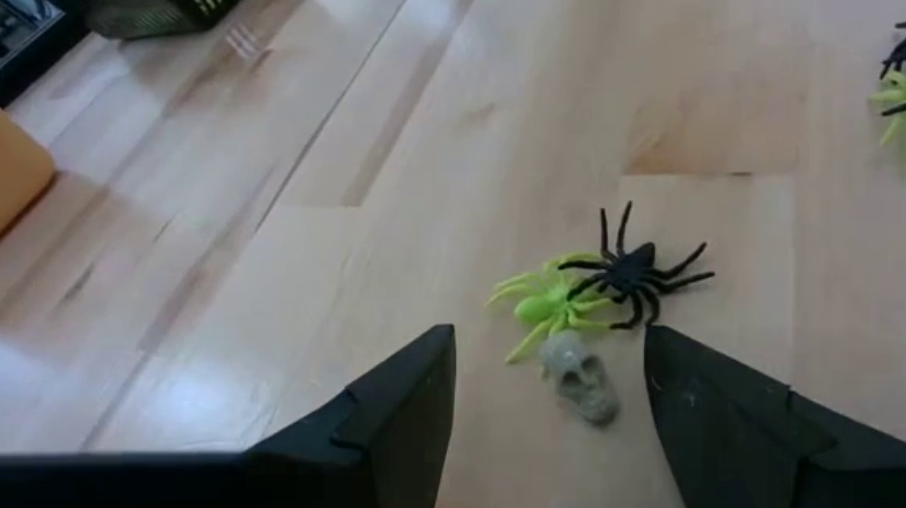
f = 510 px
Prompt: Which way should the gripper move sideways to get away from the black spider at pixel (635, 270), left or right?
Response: left

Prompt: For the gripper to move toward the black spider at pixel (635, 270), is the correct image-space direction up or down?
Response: up

